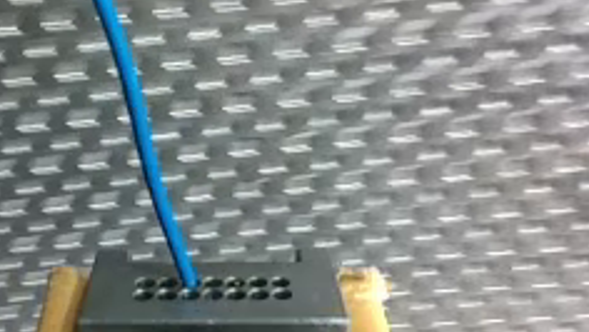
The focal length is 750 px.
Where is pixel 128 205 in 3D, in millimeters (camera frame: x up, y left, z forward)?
(-16, 67, 298)

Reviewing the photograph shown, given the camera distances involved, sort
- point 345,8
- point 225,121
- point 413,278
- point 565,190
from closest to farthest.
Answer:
point 345,8 < point 225,121 < point 565,190 < point 413,278

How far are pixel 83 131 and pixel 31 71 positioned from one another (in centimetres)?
3.0

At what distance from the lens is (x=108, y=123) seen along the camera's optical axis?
27.6 cm

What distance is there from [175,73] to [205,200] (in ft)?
0.186

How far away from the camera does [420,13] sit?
255mm

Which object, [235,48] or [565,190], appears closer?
[235,48]

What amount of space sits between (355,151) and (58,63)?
113 mm

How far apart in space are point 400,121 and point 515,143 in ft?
0.139

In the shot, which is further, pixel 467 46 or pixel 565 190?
pixel 565 190

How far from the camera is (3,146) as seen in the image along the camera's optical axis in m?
0.280

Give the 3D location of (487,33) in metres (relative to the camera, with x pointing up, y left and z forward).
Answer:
(0.043, -0.063, 0.259)

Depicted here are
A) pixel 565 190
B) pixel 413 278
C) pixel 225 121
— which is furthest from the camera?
pixel 413 278

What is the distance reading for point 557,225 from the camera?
1.013 ft

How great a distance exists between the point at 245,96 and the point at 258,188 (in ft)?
0.136

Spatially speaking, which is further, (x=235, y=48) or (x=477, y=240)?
(x=477, y=240)

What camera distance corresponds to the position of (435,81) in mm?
269

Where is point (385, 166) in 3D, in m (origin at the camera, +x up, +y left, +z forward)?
(0.000, -0.034, 0.289)

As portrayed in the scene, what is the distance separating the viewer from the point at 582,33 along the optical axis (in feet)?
0.850

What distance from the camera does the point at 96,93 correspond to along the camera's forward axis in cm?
26.8

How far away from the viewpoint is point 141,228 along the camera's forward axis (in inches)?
12.04

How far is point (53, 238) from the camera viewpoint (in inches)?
12.07
